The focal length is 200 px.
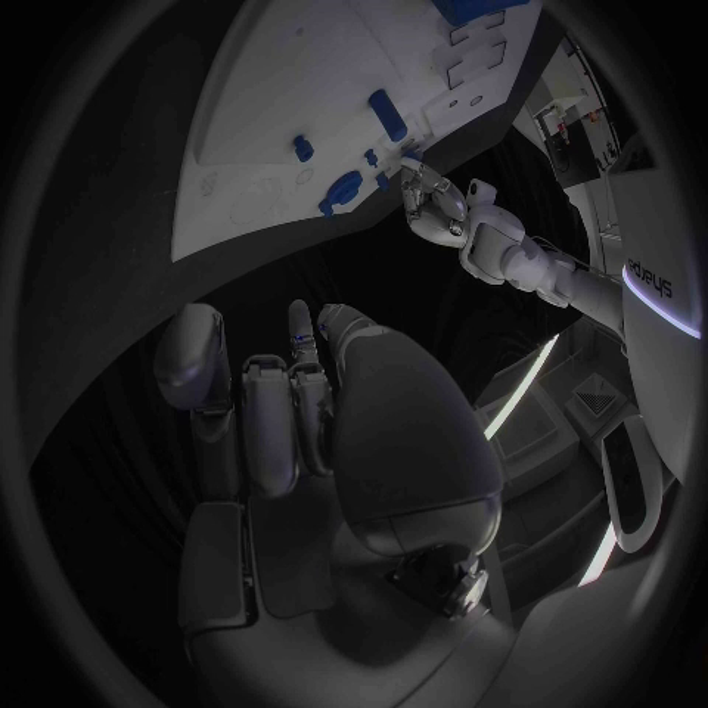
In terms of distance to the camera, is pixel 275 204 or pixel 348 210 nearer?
pixel 275 204

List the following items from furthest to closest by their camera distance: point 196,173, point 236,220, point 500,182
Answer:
1. point 500,182
2. point 236,220
3. point 196,173

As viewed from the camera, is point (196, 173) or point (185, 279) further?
point (185, 279)

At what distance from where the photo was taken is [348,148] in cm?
18.2

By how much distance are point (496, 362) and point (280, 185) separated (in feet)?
4.22

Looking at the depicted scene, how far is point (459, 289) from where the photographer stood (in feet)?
2.81

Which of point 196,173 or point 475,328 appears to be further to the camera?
point 475,328

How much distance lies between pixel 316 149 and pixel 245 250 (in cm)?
18.2

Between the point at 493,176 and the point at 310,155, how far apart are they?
1275 mm

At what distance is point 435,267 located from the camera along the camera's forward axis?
842 mm

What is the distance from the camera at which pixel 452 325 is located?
90.5 cm

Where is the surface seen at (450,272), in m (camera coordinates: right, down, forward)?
(0.478, -0.310, 0.846)

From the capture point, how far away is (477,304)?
87.4cm

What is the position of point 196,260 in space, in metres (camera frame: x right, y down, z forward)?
(-0.191, -0.093, 0.192)

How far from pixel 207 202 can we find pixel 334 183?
7.33 inches

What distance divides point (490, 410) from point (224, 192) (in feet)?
8.43

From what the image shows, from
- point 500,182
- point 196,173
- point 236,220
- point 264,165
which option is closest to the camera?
point 196,173

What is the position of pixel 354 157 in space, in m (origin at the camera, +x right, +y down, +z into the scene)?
(0.006, -0.208, 0.213)

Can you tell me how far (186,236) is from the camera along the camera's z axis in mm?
139

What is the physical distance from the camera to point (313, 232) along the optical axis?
418mm

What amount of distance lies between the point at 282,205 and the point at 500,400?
2.51m

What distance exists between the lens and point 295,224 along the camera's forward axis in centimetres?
31.8

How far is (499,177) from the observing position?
0.78 m
